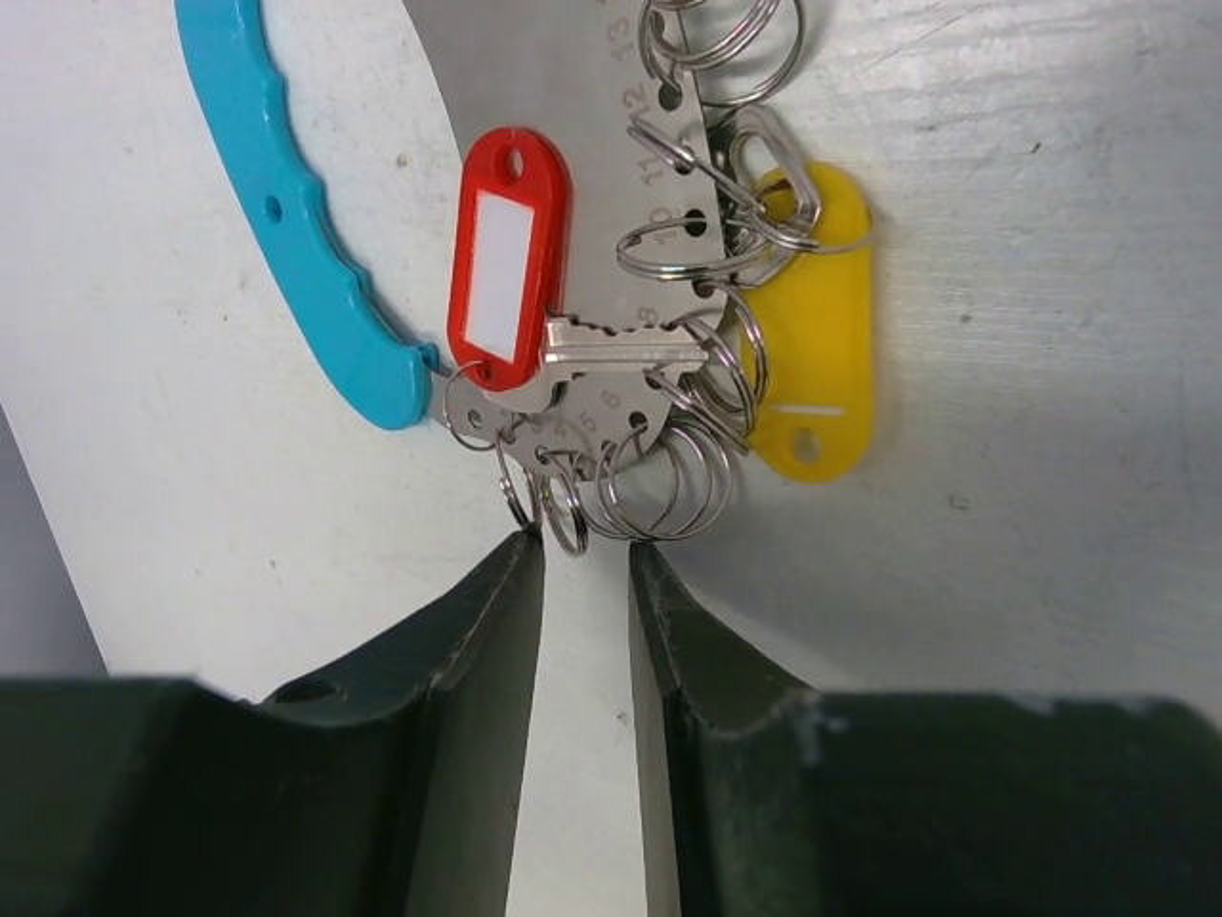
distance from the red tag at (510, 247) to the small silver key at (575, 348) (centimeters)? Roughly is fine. Roughly 2 cm.
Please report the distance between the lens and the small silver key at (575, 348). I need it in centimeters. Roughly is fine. 14 cm.
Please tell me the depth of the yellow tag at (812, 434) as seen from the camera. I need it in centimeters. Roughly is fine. About 12 cm from the camera.
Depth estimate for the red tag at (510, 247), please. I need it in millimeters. 136 mm from the camera.
